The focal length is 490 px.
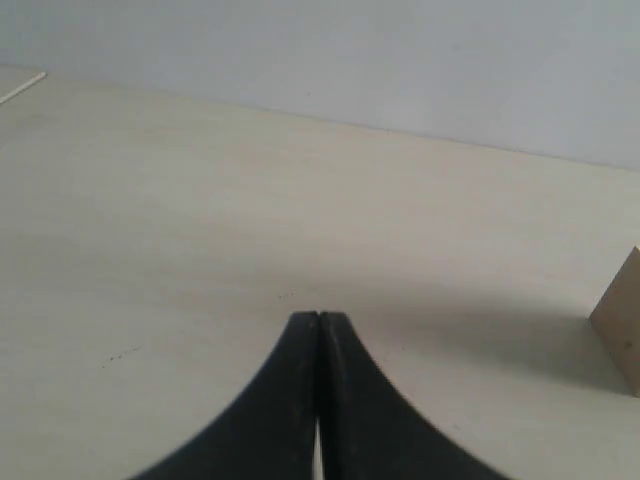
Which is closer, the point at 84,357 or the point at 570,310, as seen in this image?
the point at 84,357

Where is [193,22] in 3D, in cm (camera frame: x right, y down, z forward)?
(-15.2, -23.8, 60.5)

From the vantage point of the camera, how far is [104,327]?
32.9 centimetres

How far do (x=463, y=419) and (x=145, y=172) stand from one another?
0.361 m

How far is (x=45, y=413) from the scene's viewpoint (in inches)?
10.85

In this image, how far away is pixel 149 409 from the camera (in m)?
0.286

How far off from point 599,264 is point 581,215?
0.089 meters

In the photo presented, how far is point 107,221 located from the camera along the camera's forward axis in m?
0.420

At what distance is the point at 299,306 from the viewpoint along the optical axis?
1.217 ft

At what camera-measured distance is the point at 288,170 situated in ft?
1.762

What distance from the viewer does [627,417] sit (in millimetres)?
335

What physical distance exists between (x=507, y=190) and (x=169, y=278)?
397mm

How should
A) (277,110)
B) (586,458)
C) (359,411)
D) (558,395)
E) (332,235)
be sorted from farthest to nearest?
(277,110) > (332,235) > (558,395) > (586,458) > (359,411)

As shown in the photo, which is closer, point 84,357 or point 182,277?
point 84,357

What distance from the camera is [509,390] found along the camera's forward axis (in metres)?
0.338

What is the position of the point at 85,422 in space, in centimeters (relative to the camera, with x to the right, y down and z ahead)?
(-12.9, 11.3, 27.5)

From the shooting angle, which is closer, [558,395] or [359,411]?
[359,411]

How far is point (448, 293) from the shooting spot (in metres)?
0.411

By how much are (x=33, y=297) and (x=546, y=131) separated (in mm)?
614

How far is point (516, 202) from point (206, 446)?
54.9 centimetres

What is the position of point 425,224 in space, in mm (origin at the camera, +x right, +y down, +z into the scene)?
(107, 7, 492)

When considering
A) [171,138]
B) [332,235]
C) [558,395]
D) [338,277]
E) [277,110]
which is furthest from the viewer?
[277,110]

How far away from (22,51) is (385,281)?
563 millimetres
